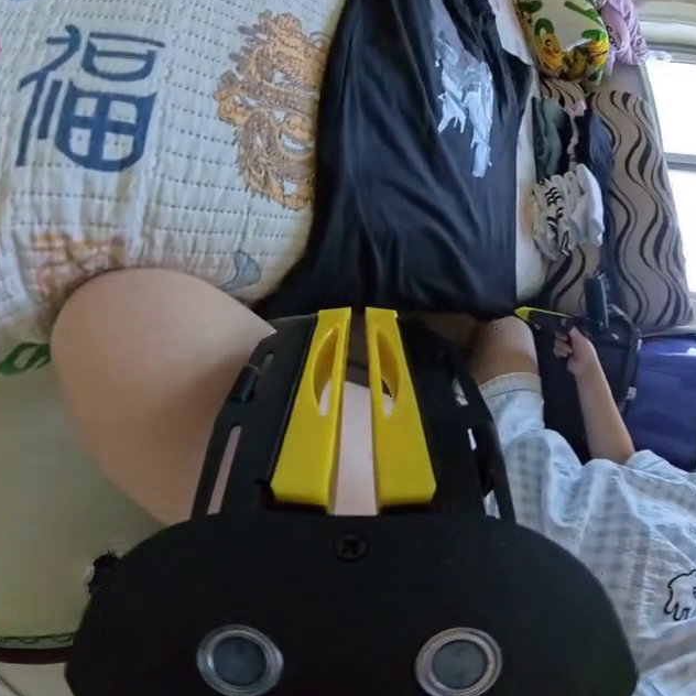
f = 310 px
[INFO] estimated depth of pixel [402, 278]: 13.8 inches
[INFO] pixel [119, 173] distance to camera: 4.7 inches
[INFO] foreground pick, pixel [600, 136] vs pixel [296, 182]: pixel [296, 182]
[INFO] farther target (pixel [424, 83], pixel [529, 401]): pixel [529, 401]
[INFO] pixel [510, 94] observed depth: 18.7 inches
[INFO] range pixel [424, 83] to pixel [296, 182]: 9.8 inches
